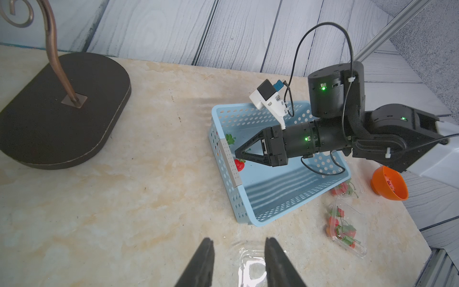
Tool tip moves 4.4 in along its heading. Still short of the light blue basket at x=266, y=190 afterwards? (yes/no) Yes.
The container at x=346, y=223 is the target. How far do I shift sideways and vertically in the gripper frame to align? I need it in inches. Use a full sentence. In the tool frame, pointing the fingers straight at the container at x=346, y=223 calls for a shift of 11.5 in to the right and 10.1 in down.
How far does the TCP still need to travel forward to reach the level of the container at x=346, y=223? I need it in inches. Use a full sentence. The approach-axis offset between the TCP and the container at x=346, y=223 is 8.7 in.
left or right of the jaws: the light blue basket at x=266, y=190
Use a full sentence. Aligning the TCP with the light blue basket at x=266, y=190 requires a shift to the right.
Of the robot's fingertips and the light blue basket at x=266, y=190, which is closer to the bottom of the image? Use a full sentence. The robot's fingertips are nearer the bottom of the image than the light blue basket at x=266, y=190.
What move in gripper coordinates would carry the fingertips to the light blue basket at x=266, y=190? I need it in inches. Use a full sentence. The hand-frame displacement from the fingertips to the light blue basket at x=266, y=190 is 3.0 in to the right, 5.9 in down and 8.5 in forward.
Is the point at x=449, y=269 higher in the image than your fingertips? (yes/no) No.
